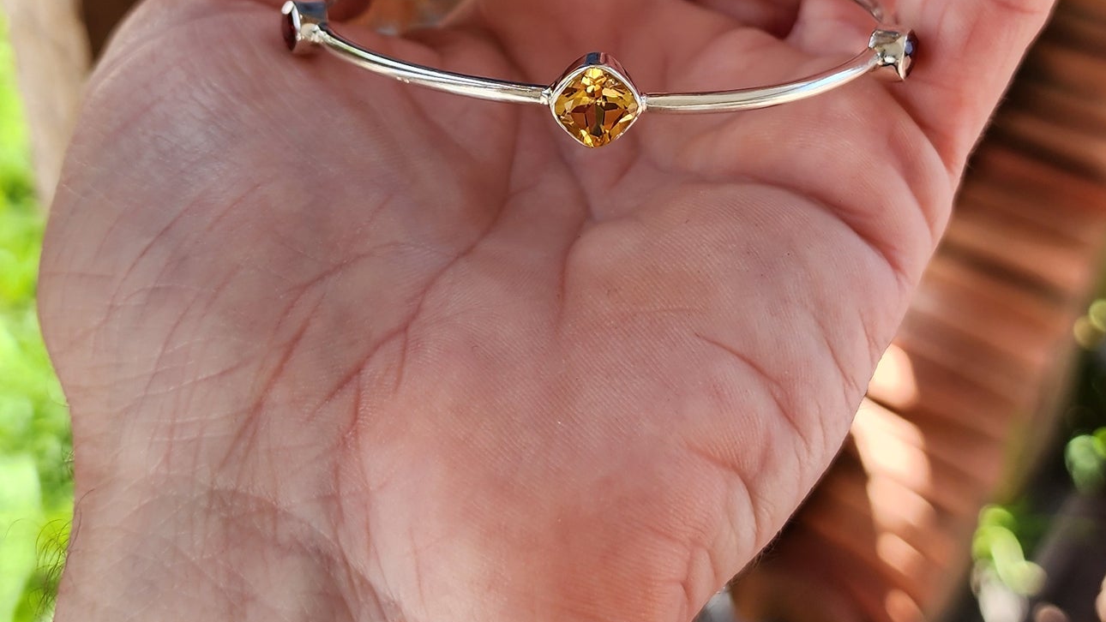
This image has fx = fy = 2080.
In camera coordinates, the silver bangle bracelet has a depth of 9 inches.
